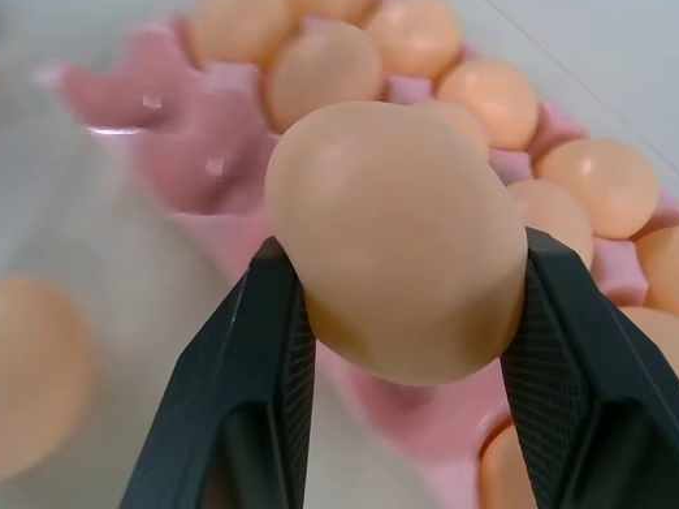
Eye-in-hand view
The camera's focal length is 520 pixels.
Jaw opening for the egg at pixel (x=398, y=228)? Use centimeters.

3 cm

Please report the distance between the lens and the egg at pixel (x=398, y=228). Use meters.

0.07 m

